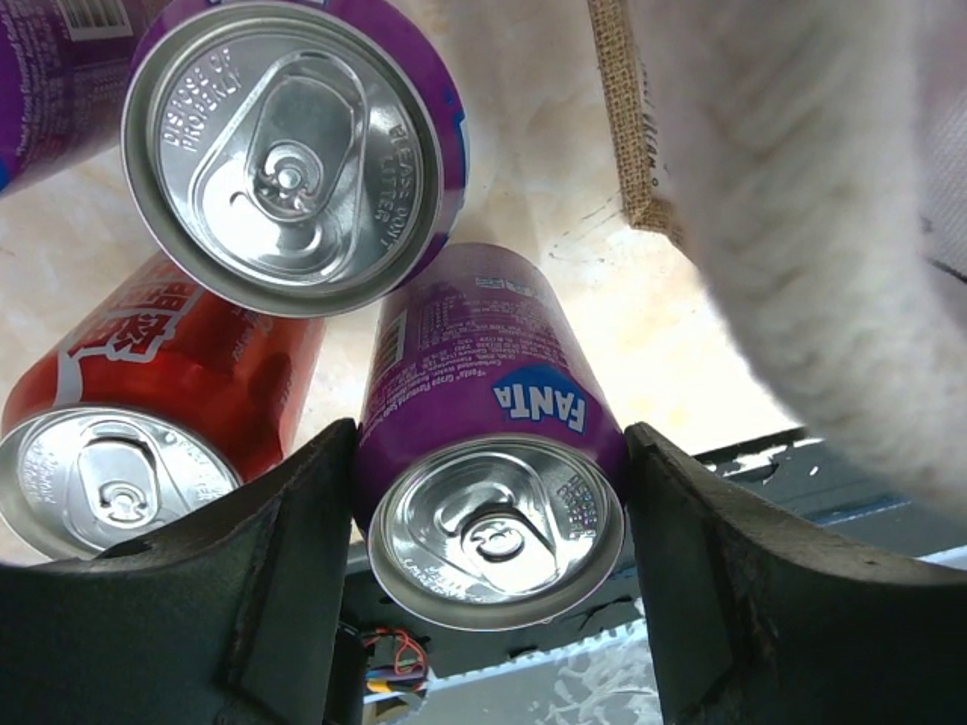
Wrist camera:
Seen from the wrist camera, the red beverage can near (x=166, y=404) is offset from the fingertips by 7 cm to the left.
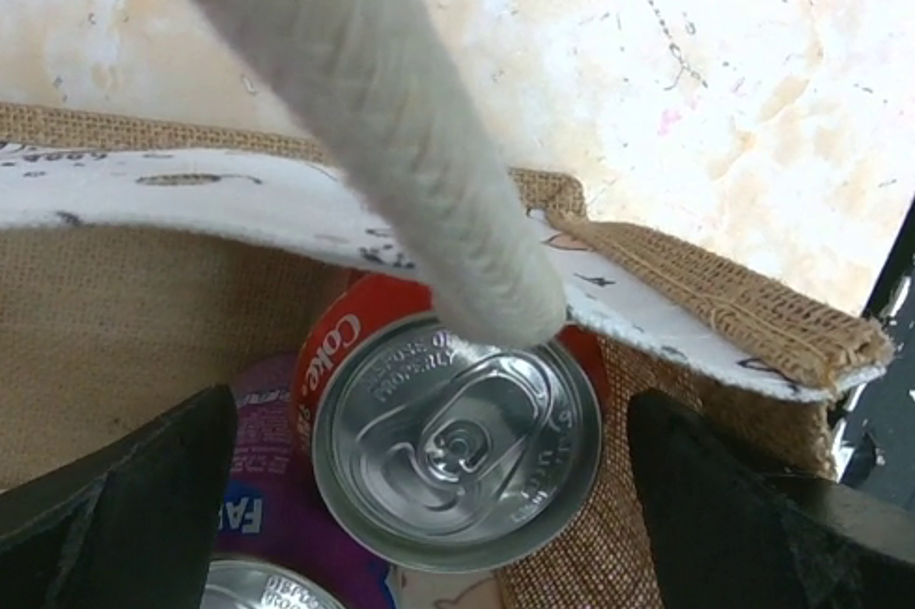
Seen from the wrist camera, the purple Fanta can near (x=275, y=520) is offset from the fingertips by 3 cm to the left.
